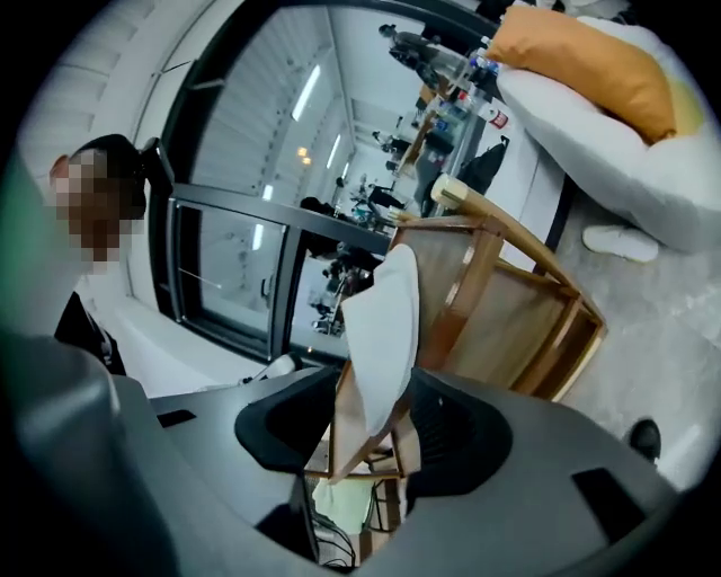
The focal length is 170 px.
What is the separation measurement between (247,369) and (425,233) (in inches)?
46.15

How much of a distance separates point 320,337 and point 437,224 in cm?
129.7

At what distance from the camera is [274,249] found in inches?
30.18

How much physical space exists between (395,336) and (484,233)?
0.358 feet

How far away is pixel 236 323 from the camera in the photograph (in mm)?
1025

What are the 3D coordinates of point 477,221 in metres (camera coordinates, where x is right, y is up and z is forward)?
(0.081, 0.047, 0.109)

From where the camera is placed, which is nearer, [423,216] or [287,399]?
[287,399]

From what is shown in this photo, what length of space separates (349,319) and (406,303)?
63mm

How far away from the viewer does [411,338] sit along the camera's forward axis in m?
0.139

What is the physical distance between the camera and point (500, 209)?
4.64 inches

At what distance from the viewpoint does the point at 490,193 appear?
0.460m

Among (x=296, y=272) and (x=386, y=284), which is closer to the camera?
(x=386, y=284)

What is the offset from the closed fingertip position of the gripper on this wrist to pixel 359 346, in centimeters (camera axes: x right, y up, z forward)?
(0.0, -0.7, 5.4)

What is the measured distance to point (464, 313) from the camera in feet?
0.384

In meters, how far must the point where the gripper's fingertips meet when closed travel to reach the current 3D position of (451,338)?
0.076

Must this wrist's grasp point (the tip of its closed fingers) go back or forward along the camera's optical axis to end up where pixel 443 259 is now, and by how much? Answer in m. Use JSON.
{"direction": "forward", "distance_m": 0.056}

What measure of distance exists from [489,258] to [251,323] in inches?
52.29

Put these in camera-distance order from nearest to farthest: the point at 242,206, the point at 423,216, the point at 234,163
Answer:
the point at 242,206, the point at 423,216, the point at 234,163

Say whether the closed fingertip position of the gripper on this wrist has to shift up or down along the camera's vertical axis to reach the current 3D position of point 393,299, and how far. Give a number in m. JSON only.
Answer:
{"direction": "up", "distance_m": 0.039}

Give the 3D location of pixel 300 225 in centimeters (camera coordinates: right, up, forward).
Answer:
(-27.9, 24.7, 65.9)

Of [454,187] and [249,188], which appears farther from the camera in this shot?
[249,188]

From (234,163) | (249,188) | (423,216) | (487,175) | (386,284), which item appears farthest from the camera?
(249,188)

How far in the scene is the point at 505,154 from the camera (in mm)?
397

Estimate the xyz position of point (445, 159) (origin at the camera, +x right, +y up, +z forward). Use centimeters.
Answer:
(49.8, 80.3, 88.4)

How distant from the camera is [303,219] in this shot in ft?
2.128

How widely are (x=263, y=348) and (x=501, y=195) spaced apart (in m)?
1.408

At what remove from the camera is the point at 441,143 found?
85.6 centimetres
